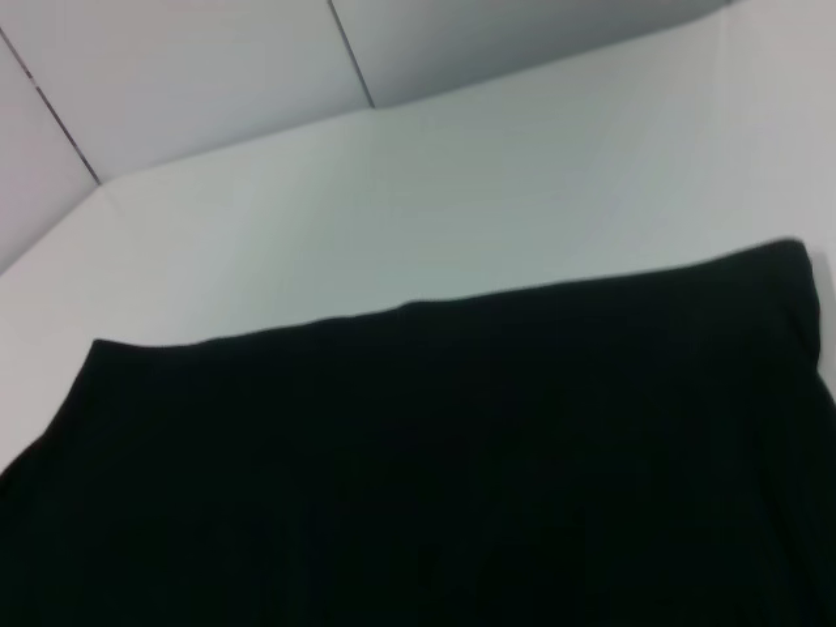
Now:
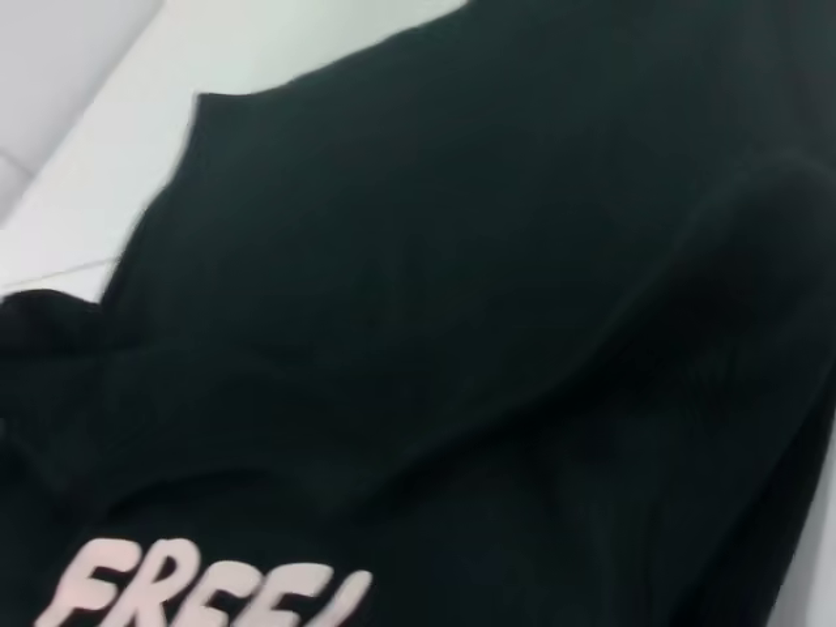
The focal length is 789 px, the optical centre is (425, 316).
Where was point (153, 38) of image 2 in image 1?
[38, 254]
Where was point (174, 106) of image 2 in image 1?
[50, 346]
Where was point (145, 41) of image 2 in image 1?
[29, 255]
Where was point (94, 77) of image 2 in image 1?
out of view
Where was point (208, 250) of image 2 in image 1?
[64, 564]
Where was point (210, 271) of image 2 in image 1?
[63, 598]
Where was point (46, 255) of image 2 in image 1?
out of view
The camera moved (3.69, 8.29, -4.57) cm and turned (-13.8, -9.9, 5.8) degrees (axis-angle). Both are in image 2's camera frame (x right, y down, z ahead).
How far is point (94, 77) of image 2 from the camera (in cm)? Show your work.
Match in image 1: out of view, so can't triangulate
Estimated depth ≈ 96.2 cm
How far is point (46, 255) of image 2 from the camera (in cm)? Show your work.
Match in image 1: out of view, so can't triangulate
Estimated depth ≈ 70.3 cm
